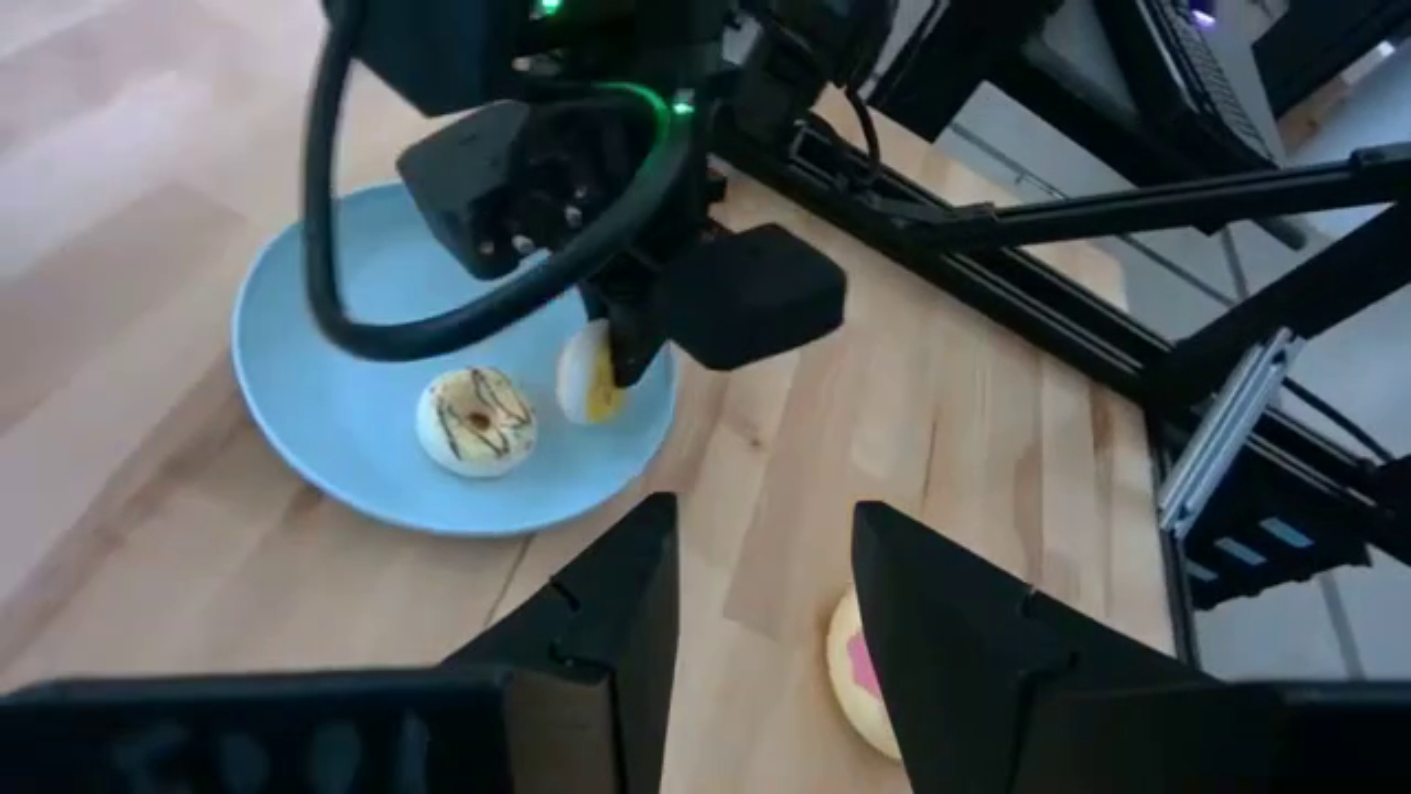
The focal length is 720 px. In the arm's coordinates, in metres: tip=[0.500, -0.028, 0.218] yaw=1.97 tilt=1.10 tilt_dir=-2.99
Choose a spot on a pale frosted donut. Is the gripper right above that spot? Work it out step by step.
Pale frosted donut: at (477, 422)
Where the gripper would land: (501, 787)
Error right in the picture ≈ -0.040 m
Error up in the picture ≈ 0.126 m
Picture right, in the arm's axes = (cos(yaw), sin(yaw)) = (cos(1.97), sin(1.97)) = (-0.389, 0.921)
Picture up, in the arm's axes = (-sin(yaw), cos(yaw)) = (-0.921, -0.389)
Move = error right × picture right + error up × picture up = -0.040 × (-0.389, 0.921) + 0.126 × (-0.921, -0.389) = (-0.100, -0.086) m
New position = tip + move = (0.500, -0.028) + (-0.100, -0.086) = (0.400, -0.114) m
Distance to move = √((-0.100)² + (-0.086)²) = 0.132 m
Lined up (within 0.02 m)? 0.132 ≥ 0.02, so no
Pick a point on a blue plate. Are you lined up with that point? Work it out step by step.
Blue plate: at (331, 400)
Where the gripper would land: (501, 787)
Error right in the picture ≈ -0.098 m
Error up in the picture ≈ 0.131 m
Picture right, in the arm's axes = (cos(yaw), sin(yaw)) = (cos(1.97), sin(1.97)) = (-0.389, 0.921)
Picture up, in the arm's axes = (-sin(yaw), cos(yaw)) = (-0.921, -0.389)
Move = error right × picture right + error up × picture up = -0.098 × (-0.389, 0.921) + 0.131 × (-0.921, -0.389) = (-0.083, -0.141) m
New position = tip + move = (0.500, -0.028) + (-0.083, -0.141) = (0.417, -0.169) m
Distance to move = √((-0.083)² + (-0.141)²) = 0.164 m
Lined up (within 0.02 m)? 0.164 ≥ 0.02, so no
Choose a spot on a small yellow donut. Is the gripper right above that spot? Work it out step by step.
Small yellow donut: at (845, 662)
Where the gripper would land: (501, 787)
Error right in the picture ≈ 0.129 m
Error up in the picture ≈ 0.054 m
Picture right, in the arm's axes = (cos(yaw), sin(yaw)) = (cos(1.97), sin(1.97)) = (-0.389, 0.921)
Picture up, in the arm's axes = (-sin(yaw), cos(yaw)) = (-0.921, -0.389)
Move = error right × picture right + error up × picture up = 0.129 × (-0.389, 0.921) + 0.054 × (-0.921, -0.389) = (-0.100, 0.098) m
New position = tip + move = (0.500, -0.028) + (-0.100, 0.098) = (0.400, 0.070) m
Distance to move = √((-0.100)² + 0.098²) = 0.140 m
Lined up (within 0.02 m)? 0.140 ≥ 0.02, so no
